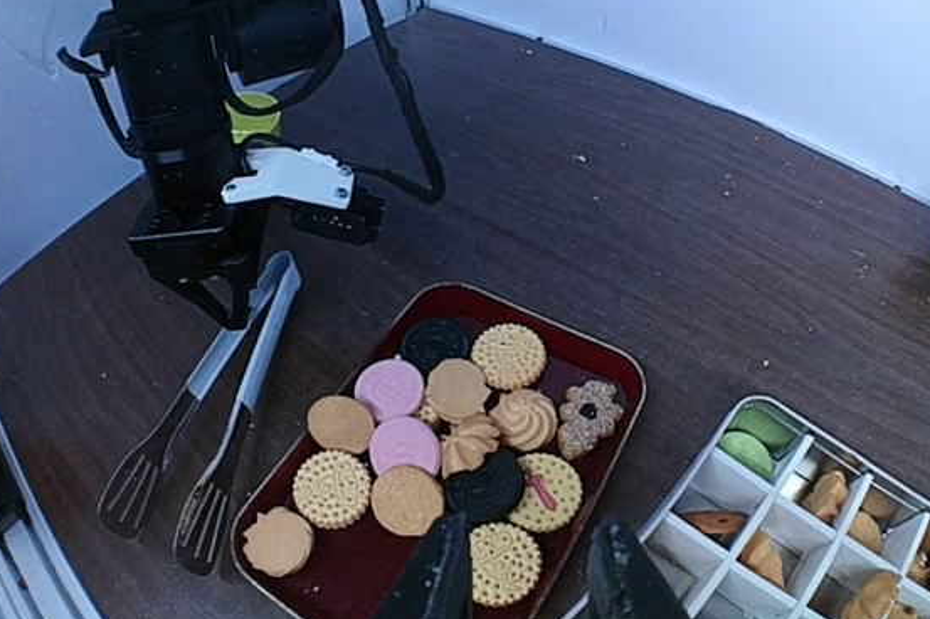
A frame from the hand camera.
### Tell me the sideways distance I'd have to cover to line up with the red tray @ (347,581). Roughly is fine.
Left by 4in

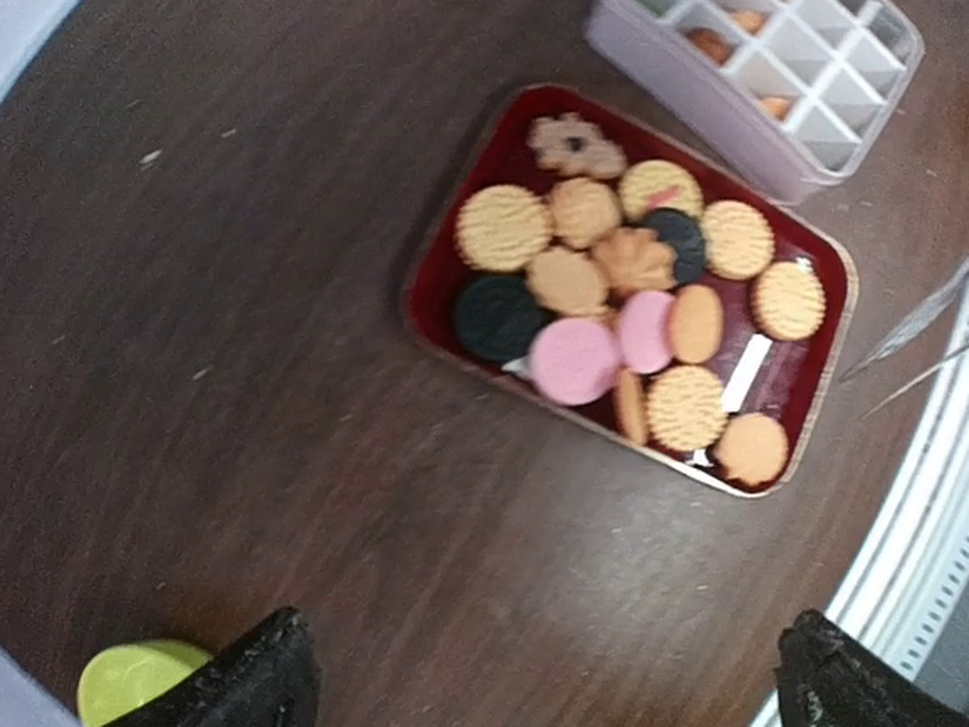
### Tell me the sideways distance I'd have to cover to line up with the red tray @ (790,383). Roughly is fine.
Right by 6in

